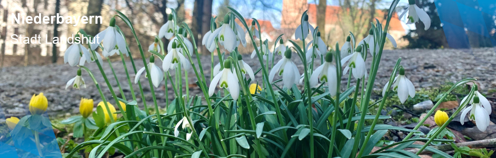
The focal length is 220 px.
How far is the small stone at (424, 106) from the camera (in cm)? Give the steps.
Endpoints: (413, 109), (433, 103)
Actual size: about 4.2 cm
Size in the image = sqrt((433 - 413)^2 + (109 - 103)^2) = 21 px
Distance from the camera = focal length * actual size / size in the image = 220 * 4.2 / 21 = 44.0 cm
